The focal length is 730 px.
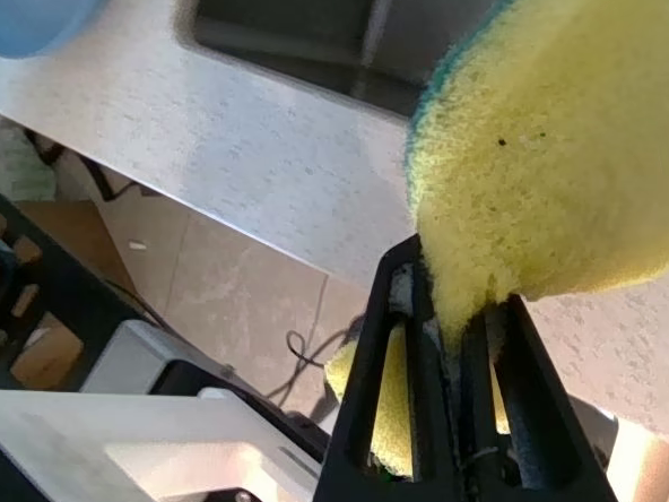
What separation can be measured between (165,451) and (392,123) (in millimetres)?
216

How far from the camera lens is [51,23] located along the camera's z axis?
54.3 cm

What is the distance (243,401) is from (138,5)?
11.18 inches

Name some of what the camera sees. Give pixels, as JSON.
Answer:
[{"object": "sponge", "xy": [571, 111]}]

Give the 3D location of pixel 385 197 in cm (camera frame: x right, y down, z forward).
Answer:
(2.9, -3.0, 41.8)

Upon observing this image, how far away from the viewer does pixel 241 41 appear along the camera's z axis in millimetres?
540

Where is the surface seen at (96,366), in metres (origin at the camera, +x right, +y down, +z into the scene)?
(-0.178, 0.087, 0.551)

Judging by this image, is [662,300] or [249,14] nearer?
[662,300]

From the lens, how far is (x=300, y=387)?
1.467 m

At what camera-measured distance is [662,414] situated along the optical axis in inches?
13.54

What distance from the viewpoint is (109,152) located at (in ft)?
1.770

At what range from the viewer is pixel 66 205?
179.5 centimetres

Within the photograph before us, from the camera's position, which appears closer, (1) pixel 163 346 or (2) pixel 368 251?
(2) pixel 368 251

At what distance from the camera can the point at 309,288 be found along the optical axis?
59.71 inches

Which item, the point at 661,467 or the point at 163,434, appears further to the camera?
the point at 661,467

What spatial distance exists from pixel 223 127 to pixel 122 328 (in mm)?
177

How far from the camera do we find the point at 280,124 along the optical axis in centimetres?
45.5

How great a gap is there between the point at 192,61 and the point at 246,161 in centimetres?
7.9
